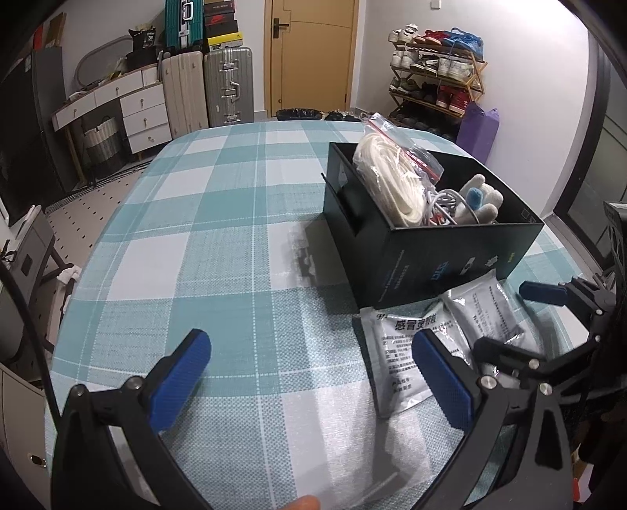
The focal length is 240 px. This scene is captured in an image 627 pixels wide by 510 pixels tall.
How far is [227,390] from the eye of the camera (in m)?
0.119

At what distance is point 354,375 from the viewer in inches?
5.16

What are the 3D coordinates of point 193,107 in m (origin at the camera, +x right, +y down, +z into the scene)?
(-0.849, -1.097, 1.310)

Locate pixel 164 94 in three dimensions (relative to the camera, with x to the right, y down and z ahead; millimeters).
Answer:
(-1031, -1163, 1141)

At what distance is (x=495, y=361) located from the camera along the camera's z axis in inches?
4.17

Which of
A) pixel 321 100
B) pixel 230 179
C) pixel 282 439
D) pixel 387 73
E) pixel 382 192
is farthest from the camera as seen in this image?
pixel 321 100

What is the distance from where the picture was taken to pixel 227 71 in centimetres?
120.9

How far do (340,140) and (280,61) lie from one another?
209.4 centimetres

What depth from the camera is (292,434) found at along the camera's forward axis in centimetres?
10.5

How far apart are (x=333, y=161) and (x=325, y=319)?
122 mm

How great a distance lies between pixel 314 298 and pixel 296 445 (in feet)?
0.324

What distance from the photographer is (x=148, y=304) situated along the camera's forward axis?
15.2cm

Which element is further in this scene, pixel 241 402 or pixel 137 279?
pixel 137 279

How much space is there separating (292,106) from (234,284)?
2471 millimetres

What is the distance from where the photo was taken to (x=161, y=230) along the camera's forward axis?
210mm

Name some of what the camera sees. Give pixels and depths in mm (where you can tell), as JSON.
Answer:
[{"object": "shoe rack", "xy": [435, 75], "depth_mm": 982}, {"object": "purple bag", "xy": [476, 130], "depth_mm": 945}, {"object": "white-and-blue plush toy", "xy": [480, 200], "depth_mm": 140}, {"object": "pale translucent sheet", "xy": [382, 487]}, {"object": "wooden door", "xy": [310, 55], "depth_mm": 1692}, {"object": "teal checked tablecloth", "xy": [220, 243], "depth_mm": 200}]

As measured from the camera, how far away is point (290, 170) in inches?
11.88

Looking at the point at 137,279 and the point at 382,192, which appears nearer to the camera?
the point at 382,192
